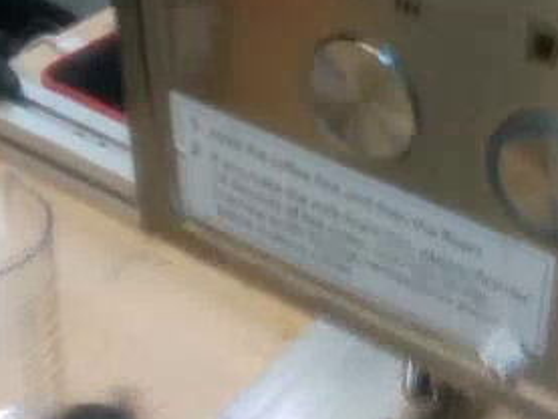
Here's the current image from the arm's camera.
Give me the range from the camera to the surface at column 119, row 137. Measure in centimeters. Relative to the camera, the surface at column 119, row 137 sits at a depth of 59.6 centimeters.
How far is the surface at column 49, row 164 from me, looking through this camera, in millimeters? The camera is separated from the surface at column 49, row 164 by 589 millimeters.
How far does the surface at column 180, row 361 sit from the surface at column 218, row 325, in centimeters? Straight-line distance, the surface at column 218, row 325 to the surface at column 180, row 361: 2.5 centimeters.
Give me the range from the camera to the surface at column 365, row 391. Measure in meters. The surface at column 365, row 391 lies at roughly 0.430 meters from the camera.
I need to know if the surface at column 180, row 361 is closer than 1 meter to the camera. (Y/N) Y.
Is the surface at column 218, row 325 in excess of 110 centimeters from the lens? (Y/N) N.
